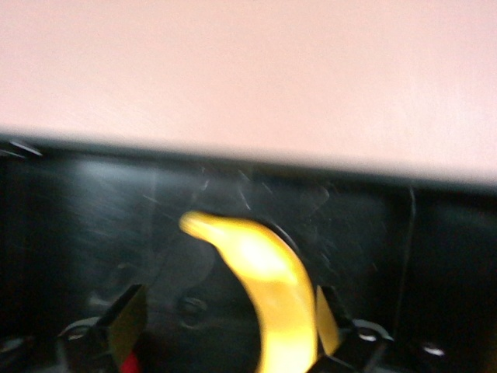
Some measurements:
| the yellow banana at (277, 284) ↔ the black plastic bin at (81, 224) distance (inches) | 6 |
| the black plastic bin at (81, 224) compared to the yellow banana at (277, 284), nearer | yellow banana |
